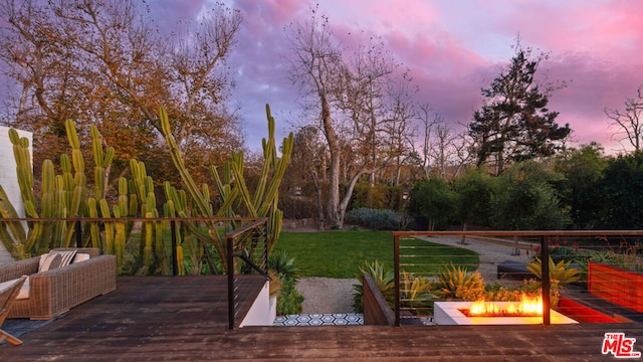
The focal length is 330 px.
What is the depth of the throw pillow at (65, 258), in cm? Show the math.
Edge pixels: (51, 252), (77, 251)
Real size: about 31.6 cm
Size in pixels = sqrt((77 - 51)^2 + (252 - 251)^2) = 26 px
Distance = focal length * real size / size in pixels = 330 * 31.6 / 26 = 401.1 cm
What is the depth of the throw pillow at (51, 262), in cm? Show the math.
Edge pixels: (38, 266), (62, 259)
Real size: about 28.9 cm
Size in pixels = sqrt((62 - 38)^2 + (266 - 259)^2) = 25 px
Distance = focal length * real size / size in pixels = 330 * 28.9 / 25 = 381.5 cm
